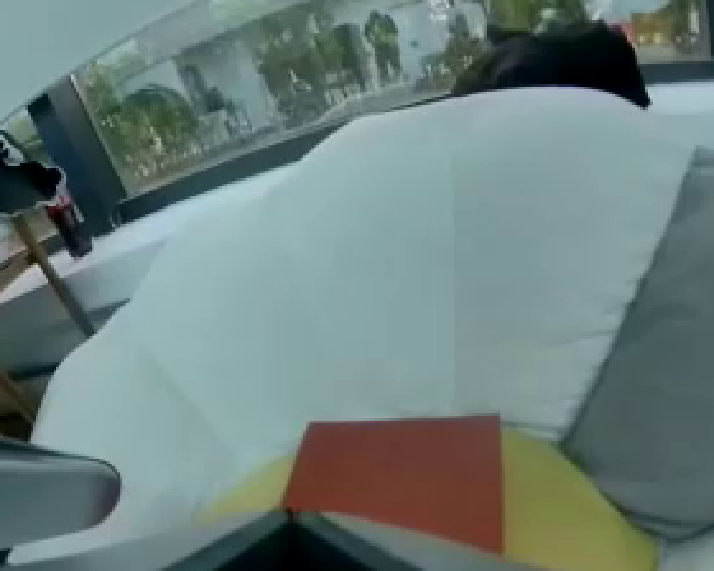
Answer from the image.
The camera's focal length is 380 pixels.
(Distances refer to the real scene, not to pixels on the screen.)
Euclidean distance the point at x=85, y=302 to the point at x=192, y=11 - 66.1 cm
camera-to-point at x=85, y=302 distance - 67.4 cm
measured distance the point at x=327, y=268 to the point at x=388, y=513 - 26.8 cm
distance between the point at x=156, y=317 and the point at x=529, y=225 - 43.1 cm
